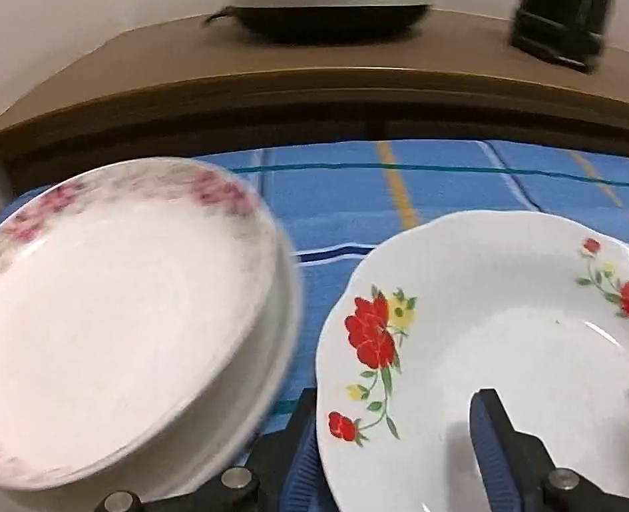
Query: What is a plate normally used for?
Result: A plate is normally used for holding and serving food.
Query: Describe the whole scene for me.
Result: White dishes decorated with flowers sit on a blue striped cloth, with the dark gripper fingers at the bottom of the view. Behind them is a brown wooden surface with a dark, rounded object and another black object on it, in front of a pale wall.
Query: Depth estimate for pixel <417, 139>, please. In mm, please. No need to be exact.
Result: The distance between the lens and pixel <417, 139> is 278 mm.
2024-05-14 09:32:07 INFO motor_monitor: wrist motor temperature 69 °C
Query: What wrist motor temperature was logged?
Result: 69 °C
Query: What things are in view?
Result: Floral dishes, striped cloth, wooden surface, two dark objects, gripper fingers
